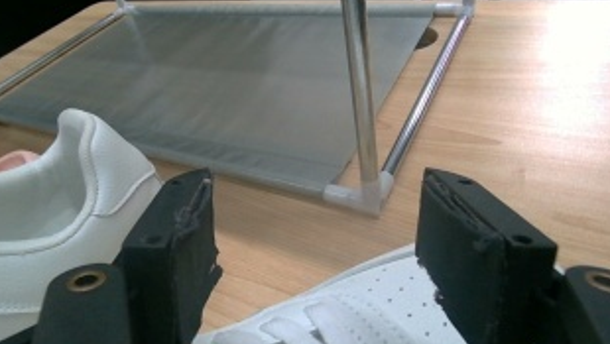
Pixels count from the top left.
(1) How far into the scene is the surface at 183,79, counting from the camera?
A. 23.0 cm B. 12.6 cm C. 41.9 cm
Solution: C
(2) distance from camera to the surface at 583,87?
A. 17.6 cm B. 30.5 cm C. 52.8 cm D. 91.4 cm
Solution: B
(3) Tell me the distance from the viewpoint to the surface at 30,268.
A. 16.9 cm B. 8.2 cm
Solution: A
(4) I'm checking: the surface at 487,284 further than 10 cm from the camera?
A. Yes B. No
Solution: B
